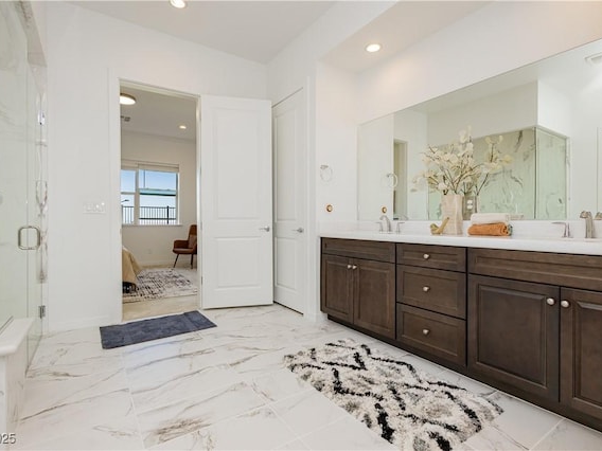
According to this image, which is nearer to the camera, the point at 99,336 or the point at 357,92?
the point at 99,336

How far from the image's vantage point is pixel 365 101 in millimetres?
3252

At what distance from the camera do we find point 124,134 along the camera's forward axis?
20.8 ft

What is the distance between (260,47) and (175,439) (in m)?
3.51

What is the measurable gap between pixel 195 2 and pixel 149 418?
10.1 ft

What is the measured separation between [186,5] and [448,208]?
9.11 ft

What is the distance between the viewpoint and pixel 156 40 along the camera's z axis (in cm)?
317

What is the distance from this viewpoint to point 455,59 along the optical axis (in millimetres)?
2488

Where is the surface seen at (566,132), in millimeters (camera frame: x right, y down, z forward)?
(1616, -565, 2006)

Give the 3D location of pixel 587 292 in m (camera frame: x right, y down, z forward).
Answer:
(1.21, 0.28, 1.39)

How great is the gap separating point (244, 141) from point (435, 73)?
1.92m

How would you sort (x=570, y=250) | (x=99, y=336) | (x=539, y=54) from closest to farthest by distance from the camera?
(x=570, y=250), (x=539, y=54), (x=99, y=336)

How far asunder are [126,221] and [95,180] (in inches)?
156

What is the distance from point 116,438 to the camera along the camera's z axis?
4.46ft

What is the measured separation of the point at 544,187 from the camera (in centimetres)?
208

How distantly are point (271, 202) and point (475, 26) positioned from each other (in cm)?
233

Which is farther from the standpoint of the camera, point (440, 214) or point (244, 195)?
point (244, 195)

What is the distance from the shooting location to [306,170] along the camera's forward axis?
10.3ft

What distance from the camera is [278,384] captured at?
1.83 metres

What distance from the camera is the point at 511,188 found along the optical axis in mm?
2237

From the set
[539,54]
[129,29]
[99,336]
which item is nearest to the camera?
[539,54]

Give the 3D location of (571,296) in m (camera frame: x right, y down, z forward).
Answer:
(1.18, 0.31, 1.44)

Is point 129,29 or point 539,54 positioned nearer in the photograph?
point 539,54
